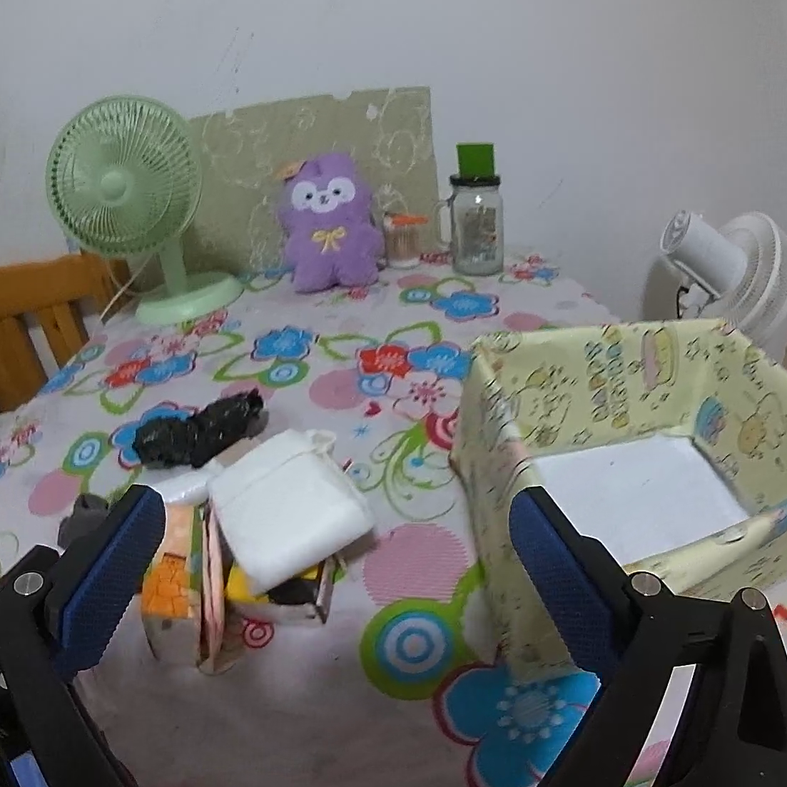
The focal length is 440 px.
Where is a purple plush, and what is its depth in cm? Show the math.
Pixel: (333, 244)
Edge pixels: (283, 227), (370, 216)
Apparent size = √((370 − 283)² + (227 − 216)²) = 88 px
Actual size ≈ 12.5 cm
Distance = focal length × actual size ÷ apparent size = 440 × 12.5 ÷ 88 = 62.5 cm
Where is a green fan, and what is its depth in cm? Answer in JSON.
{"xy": [123, 170], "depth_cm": 43.8}
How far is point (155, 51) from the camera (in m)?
0.541
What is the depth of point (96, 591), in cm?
7.1
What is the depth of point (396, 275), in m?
0.631
